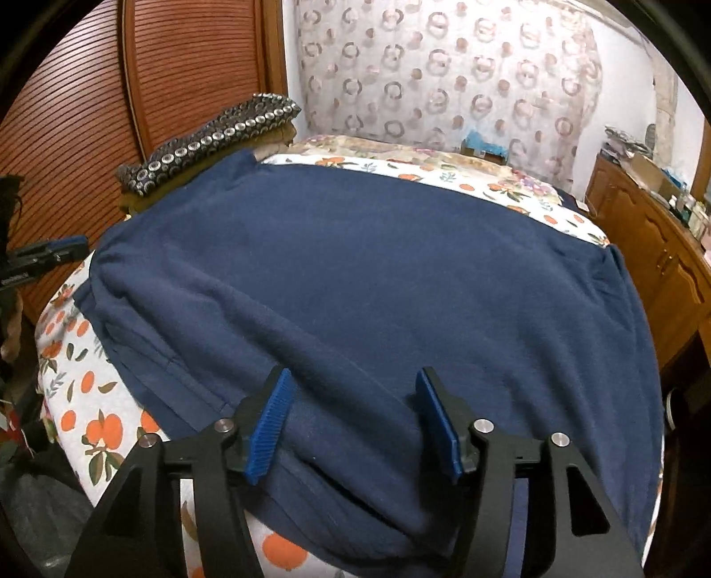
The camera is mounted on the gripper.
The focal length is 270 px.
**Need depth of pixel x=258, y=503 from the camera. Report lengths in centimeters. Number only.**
7.1

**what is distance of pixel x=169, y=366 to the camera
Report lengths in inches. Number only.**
4.1

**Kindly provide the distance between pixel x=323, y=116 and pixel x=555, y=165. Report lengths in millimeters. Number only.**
1795

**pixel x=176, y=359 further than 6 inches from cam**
Nope.

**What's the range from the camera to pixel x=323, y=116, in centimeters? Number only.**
184.2

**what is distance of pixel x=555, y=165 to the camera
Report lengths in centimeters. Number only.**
134.7

